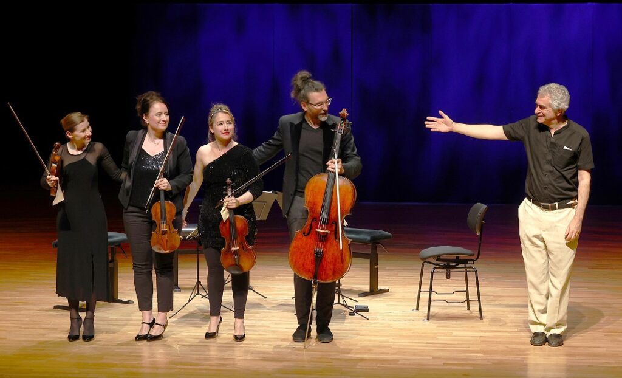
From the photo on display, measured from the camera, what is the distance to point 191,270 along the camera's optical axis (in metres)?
12.9

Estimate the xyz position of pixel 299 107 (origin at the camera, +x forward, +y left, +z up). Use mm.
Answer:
(22031, 164, 1191)

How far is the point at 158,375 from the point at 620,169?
624 inches

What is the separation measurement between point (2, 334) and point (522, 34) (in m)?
14.4

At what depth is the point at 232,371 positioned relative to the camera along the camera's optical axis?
7.36 meters

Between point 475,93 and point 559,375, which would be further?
point 475,93

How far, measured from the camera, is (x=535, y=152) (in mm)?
8320

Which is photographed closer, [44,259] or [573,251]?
[573,251]

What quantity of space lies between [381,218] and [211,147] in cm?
1119

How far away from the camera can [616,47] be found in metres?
21.6

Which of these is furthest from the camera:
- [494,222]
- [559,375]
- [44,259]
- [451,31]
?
[451,31]

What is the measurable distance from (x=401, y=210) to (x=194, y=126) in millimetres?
4175

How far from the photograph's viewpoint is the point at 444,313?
9.84 metres

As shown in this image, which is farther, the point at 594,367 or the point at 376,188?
the point at 376,188

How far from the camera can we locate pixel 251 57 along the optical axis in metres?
23.2

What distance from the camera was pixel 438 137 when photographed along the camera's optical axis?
22.8 meters

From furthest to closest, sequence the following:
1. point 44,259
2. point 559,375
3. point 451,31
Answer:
point 451,31 → point 44,259 → point 559,375

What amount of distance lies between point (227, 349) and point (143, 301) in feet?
2.18

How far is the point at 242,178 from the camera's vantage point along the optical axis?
27.3 feet

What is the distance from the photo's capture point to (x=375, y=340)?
854 centimetres

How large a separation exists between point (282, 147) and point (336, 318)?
146 centimetres

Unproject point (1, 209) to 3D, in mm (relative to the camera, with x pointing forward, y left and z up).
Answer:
(20219, 4139, -272)

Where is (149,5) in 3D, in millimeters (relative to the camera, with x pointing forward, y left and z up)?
(23469, 2513, 2853)
